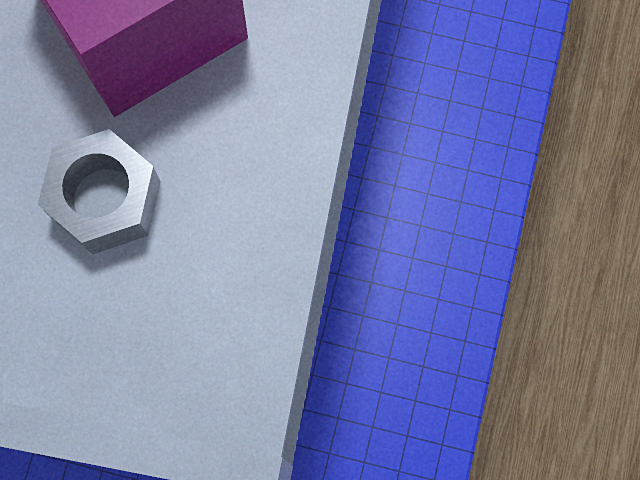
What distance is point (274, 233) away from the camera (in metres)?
0.41

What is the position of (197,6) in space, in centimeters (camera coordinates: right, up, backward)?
(-4.3, 8.3, -37.4)

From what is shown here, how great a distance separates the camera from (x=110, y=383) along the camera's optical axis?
1.289ft

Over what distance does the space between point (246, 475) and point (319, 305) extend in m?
0.22

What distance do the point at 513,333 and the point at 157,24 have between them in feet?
3.46

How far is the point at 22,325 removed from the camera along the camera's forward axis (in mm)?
398

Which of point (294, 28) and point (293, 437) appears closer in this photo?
point (294, 28)

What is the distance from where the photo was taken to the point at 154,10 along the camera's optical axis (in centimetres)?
36.0

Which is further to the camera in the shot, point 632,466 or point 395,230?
point 632,466

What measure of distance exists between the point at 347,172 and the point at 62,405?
0.888 feet

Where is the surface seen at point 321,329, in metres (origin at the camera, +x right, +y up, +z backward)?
(0.001, -0.052, -0.611)

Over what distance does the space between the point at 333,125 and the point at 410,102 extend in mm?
235

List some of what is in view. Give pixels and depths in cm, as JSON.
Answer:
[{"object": "nut", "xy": [87, 162], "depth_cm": 39.9}]

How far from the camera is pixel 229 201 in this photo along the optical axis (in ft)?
1.34

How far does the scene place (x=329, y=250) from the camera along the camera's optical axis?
1.986 feet

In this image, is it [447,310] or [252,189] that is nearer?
[252,189]

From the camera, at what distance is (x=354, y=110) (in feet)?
2.05

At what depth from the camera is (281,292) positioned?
15.79 inches
